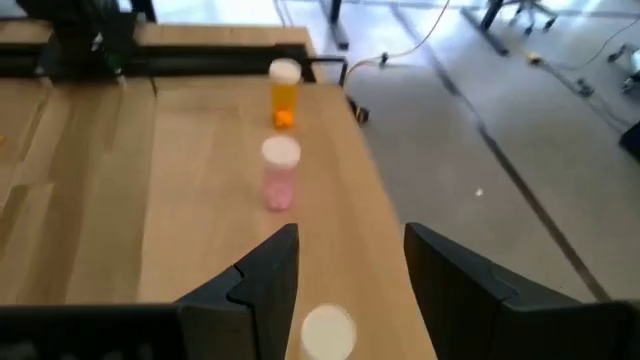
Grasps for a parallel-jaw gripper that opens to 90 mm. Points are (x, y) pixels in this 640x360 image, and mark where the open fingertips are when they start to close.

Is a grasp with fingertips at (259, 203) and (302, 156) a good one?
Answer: Yes

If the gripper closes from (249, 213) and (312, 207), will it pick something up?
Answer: No

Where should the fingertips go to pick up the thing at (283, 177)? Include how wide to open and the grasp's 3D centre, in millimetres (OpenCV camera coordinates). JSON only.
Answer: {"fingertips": [[248, 175], [310, 178]], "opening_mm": 47, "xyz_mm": [-35, -2, 243]}

